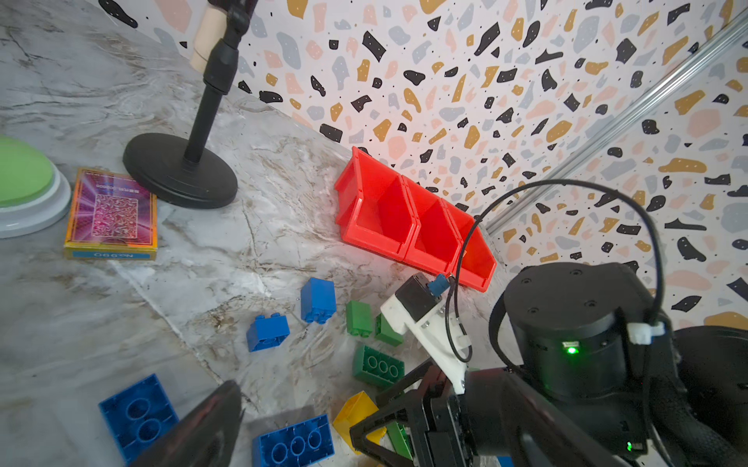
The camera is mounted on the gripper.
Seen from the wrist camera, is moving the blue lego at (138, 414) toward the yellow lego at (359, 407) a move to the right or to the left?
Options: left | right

right

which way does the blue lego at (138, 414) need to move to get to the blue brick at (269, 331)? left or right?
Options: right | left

right

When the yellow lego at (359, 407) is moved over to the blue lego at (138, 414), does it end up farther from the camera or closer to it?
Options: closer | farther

closer

